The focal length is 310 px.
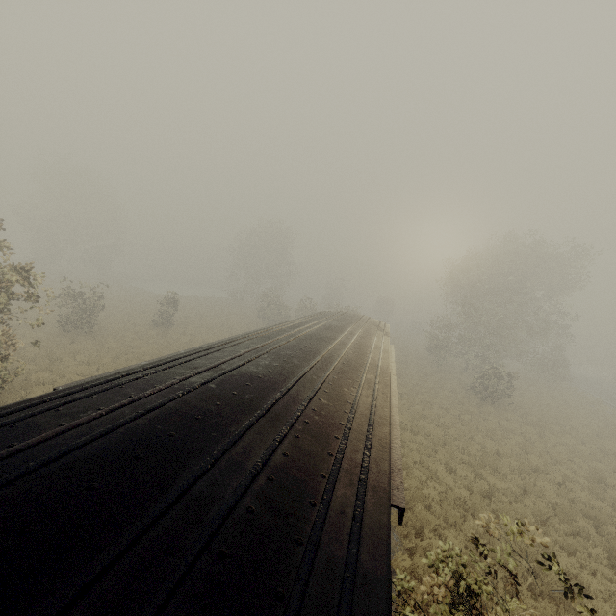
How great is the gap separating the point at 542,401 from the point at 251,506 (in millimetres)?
31072

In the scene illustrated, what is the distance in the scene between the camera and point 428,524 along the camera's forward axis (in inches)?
363

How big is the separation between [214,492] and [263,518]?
348mm

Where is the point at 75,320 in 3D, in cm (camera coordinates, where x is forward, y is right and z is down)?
(2033, -1534, 79)

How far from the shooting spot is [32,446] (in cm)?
208

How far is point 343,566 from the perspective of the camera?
5.80 ft

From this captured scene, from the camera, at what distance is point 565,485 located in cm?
1353

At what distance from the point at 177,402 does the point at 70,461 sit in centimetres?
104

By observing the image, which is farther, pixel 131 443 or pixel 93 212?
pixel 93 212

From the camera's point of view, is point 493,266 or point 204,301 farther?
point 204,301

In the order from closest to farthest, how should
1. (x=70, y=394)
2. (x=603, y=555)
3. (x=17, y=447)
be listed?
(x=17, y=447) → (x=70, y=394) → (x=603, y=555)

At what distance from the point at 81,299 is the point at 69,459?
78.5ft

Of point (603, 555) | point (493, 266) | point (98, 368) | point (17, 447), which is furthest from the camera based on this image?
point (493, 266)

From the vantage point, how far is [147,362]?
4.55 metres

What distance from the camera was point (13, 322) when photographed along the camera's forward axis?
2088cm

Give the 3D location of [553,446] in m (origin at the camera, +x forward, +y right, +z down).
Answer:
(17.16, 13.70, 7.69)

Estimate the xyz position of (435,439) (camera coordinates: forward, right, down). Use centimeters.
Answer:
(1505, 623, 642)

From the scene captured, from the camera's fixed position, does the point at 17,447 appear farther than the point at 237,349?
No
